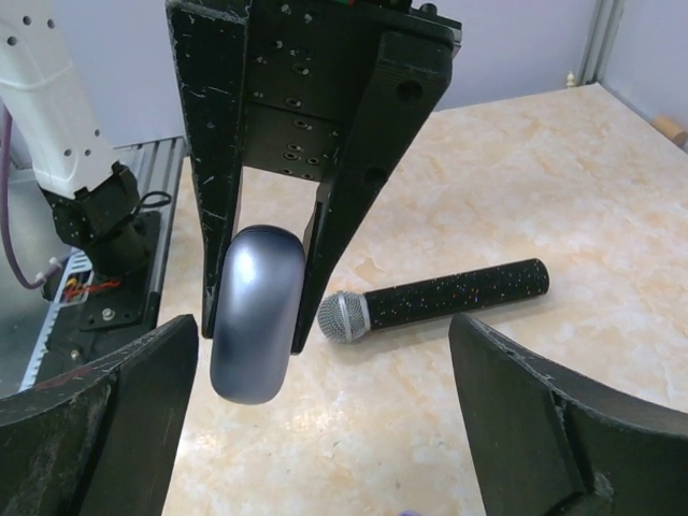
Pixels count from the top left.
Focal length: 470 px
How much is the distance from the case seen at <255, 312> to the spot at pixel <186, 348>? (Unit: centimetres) Approx. 2.3 cm
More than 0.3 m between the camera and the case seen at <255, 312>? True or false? False
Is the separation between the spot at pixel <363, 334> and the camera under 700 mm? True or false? True
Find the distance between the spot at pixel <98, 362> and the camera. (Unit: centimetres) Approx. 10.0 cm
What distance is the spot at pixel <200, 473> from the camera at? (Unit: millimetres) Approx. 391 mm
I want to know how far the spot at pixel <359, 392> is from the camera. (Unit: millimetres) Approx. 430 mm
